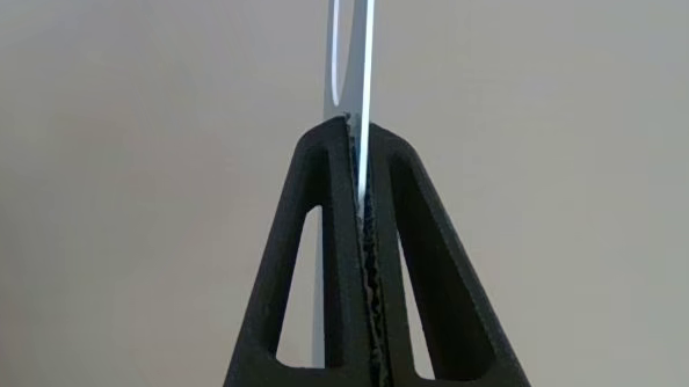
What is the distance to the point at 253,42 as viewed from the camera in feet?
1.08

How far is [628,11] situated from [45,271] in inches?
18.58

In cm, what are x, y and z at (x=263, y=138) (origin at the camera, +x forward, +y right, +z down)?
(36.0, -4.0, -2.7)

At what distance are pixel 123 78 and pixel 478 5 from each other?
8.08 inches

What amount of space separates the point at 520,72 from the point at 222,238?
21.6 centimetres

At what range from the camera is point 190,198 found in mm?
418

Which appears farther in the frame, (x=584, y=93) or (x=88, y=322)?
(x=88, y=322)

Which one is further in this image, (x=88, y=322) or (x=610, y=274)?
(x=88, y=322)

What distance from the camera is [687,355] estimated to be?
307 millimetres

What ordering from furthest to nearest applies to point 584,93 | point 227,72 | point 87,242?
point 87,242, point 227,72, point 584,93

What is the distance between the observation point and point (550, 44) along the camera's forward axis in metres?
0.26

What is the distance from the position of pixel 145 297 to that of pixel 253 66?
237 millimetres

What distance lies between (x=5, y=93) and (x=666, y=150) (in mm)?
380

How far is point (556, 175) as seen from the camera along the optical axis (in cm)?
28.9

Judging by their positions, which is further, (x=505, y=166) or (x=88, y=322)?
(x=88, y=322)

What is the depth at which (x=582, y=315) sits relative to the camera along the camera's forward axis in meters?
0.32

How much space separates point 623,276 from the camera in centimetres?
30.0

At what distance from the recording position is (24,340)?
2.172 ft

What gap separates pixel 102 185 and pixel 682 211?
32.7 cm

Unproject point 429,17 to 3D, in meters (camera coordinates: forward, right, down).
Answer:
(0.277, 0.031, -0.065)

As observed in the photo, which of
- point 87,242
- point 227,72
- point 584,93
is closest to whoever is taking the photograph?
point 584,93

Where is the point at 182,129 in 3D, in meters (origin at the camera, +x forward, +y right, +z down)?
(0.388, -0.086, -0.034)

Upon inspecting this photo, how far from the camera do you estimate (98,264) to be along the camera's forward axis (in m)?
0.52
